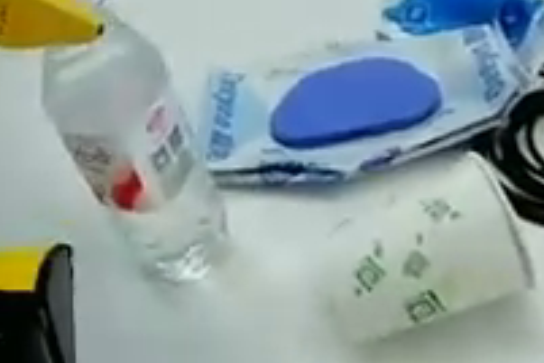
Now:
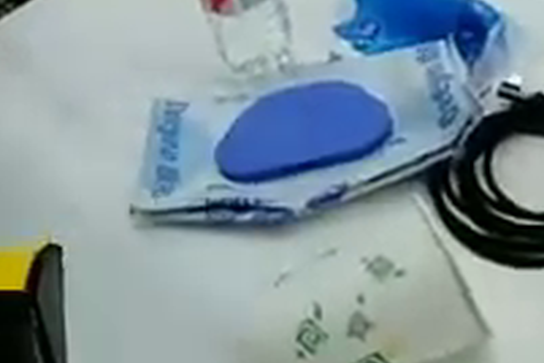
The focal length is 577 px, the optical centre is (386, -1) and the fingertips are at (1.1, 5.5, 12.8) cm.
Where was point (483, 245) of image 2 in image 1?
[525, 206]
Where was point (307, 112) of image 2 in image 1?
[358, 85]
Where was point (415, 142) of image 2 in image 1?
[463, 112]
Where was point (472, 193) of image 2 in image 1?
[515, 160]
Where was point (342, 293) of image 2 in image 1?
[400, 235]
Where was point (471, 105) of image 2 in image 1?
[517, 80]
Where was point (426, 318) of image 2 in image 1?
[478, 260]
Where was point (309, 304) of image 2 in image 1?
[370, 242]
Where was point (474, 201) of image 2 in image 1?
[518, 167]
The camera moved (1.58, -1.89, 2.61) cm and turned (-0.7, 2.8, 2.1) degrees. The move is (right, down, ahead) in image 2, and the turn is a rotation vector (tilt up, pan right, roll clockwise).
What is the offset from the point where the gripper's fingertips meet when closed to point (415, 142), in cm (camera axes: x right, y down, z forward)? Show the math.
In image 1: (463, 112)
Lens distortion: small
Corrected for the turn = (463, 112) rotated by (0.7, -2.8, -2.1) degrees = (438, 102)
Parallax in y = 102 - 142 = -40 px
Pixels from centre = 102 - (-1) = 103 px
Depth = (focal length * move down - pixels from centre * move ahead) / parallax = (577 * (-1.89) - 103 * 2.61) / (-40) = (-1090.53 - 268.83) / (-40) = -1359.36 / (-40) = 34.0 cm
Right of the camera ≈ 1.8 cm
Down from the camera ≈ 8.6 cm
Offset = (right, down, depth) - fingertips = (1.8, 8.6, 34.0) - (1.1, 5.5, 12.8) = (0.7, 3.1, 21.2) cm
Would the fingertips close on that exact spot? no
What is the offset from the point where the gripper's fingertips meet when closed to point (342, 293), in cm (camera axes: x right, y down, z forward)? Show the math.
In image 1: (400, 235)
Lens distortion: too large to triangulate
Depth by eye ≈ 20.0 cm
Right of the camera ≈ -1.7 cm
Down from the camera ≈ 11.3 cm
Offset = (right, down, depth) - fingertips = (-1.7, 11.3, 20.0) - (1.1, 5.5, 12.8) = (-2.8, 5.8, 7.2) cm
Would the fingertips close on that exact spot? no
